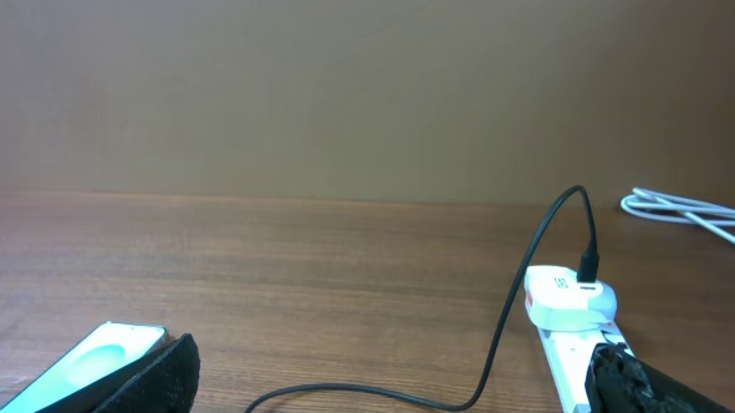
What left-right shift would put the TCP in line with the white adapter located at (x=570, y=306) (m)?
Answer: My estimate is 0.143 m to the right.
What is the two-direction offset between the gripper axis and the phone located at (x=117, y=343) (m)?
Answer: It's 0.241 m to the left and 0.176 m down in the gripper's frame.
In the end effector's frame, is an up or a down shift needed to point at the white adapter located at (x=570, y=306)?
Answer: You'd move down.
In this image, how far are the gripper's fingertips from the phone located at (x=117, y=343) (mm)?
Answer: 356 mm in a straight line.
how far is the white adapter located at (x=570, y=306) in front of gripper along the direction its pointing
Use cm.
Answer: The white adapter located at (x=570, y=306): 19.7 cm.
